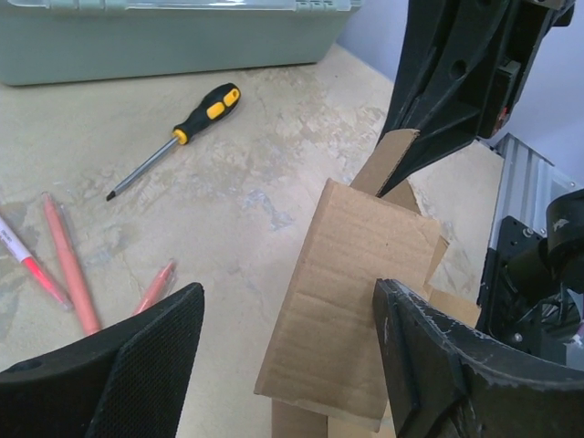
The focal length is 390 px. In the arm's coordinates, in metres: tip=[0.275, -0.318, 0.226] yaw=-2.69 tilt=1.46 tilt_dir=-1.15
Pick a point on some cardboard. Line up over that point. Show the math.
Cardboard: at (372, 241)
Where the gripper would land: (294, 286)
Gap right in the picture ≈ 0.024 m
Gap up in the picture ≈ 0.014 m
Picture right, in the arm's axes = (cos(yaw), sin(yaw)) = (cos(-2.69), sin(-2.69)) = (-0.900, -0.436)
Picture up, in the arm's axes = (-sin(yaw), cos(yaw)) = (0.436, -0.900)
Move = gap right · picture right + gap up · picture up = 0.024 · (-0.900, -0.436) + 0.014 · (0.436, -0.900) = (-0.015, -0.023) m
New position = tip + move = (0.275, -0.318) + (-0.015, -0.023) = (0.260, -0.341) m
Distance to move = √((-0.015)² + (-0.023)²) = 0.027 m
Lined up to begin with (within 0.02 m)? 0.027 ≥ 0.02, so no
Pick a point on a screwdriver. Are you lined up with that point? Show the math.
Screwdriver: at (222, 99)
Where the gripper would land: (294, 286)
Gap right in the picture ≈ -0.042 m
Gap up in the picture ≈ 0.297 m
Picture right, in the arm's axes = (cos(yaw), sin(yaw)) = (cos(-2.69), sin(-2.69)) = (-0.900, -0.436)
Picture up, in the arm's axes = (-sin(yaw), cos(yaw)) = (0.436, -0.900)
Move = gap right · picture right + gap up · picture up = -0.042 · (-0.900, -0.436) + 0.297 · (0.436, -0.900) = (0.167, -0.249) m
New position = tip + move = (0.275, -0.318) + (0.167, -0.249) = (0.442, -0.567) m
Distance to move = √(0.167² + (-0.249)²) = 0.300 m
Lined up (within 0.02 m)? 0.300 ≥ 0.02, so no
